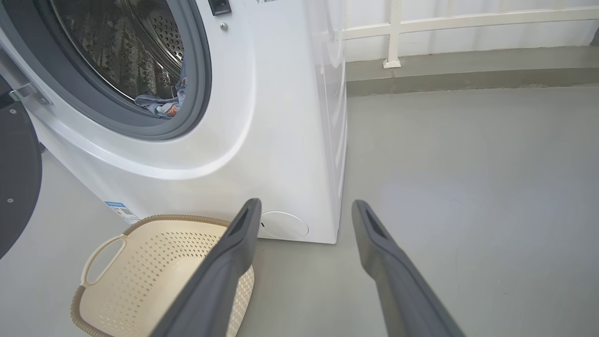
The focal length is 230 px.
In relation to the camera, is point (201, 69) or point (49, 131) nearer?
point (201, 69)

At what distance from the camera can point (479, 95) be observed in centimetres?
80.9

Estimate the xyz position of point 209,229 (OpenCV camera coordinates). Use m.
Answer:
(-0.179, 0.124, 0.460)

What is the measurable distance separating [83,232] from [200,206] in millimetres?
499

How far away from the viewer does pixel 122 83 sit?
0.447 m

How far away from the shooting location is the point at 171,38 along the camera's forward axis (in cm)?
54.4

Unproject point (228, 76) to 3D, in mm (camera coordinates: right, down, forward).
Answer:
(-89, -115, 288)

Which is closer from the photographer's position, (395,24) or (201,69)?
(201,69)

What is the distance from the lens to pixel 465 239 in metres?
0.456

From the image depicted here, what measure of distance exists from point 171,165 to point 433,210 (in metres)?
0.565

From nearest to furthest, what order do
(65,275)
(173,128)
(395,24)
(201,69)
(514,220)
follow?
(201,69) → (173,128) → (514,220) → (65,275) → (395,24)

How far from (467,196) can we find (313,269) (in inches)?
15.53

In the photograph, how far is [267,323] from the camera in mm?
418

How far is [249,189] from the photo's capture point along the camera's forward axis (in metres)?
0.405

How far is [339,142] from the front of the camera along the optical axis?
480 millimetres

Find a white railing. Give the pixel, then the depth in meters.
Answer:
(393,32), 0.847 meters

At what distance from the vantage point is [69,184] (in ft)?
2.799

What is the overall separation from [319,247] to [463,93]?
799 millimetres
